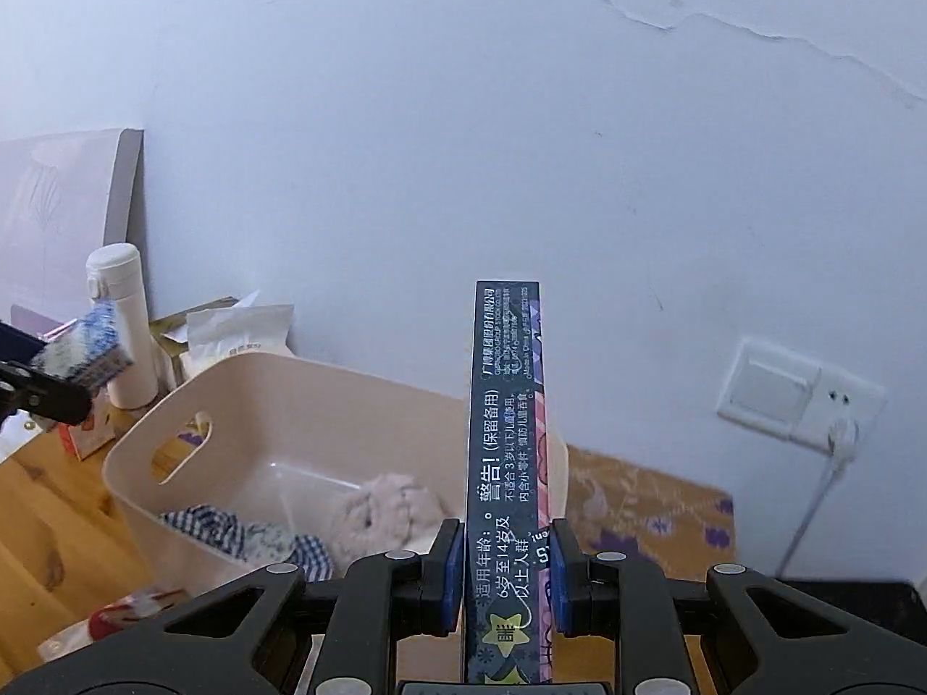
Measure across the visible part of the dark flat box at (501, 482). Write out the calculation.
Actual size ≈ 1.9 cm
Edges: (467, 482), (547, 483)
Apparent size = √((547 − 467)² + (483 − 482)²) = 80 px
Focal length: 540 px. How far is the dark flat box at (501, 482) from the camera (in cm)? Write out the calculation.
Depth = focal length × actual size ÷ apparent size = 540 × 1.9 ÷ 80 = 12.8 cm
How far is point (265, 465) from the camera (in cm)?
46.4
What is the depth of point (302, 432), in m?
0.455
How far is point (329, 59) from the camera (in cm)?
45.4
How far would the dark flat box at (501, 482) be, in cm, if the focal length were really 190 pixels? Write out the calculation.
Depth = focal length × actual size ÷ apparent size = 190 × 1.9 ÷ 80 = 4.5 cm
